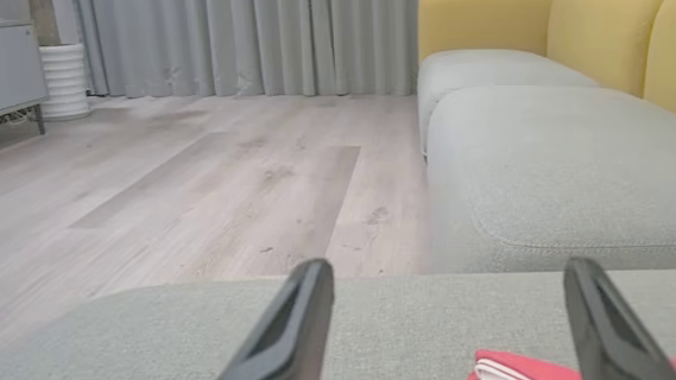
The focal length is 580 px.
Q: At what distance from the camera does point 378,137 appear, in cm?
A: It's about 261.4 cm away.
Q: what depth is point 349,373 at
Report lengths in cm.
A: Somewhere near 33.6 cm.
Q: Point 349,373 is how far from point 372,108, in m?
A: Roughly 3.051 m in a straight line.
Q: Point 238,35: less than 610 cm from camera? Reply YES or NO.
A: YES
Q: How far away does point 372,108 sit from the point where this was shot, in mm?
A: Close to 3328 mm.
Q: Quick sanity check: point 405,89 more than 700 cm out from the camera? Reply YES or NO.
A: NO
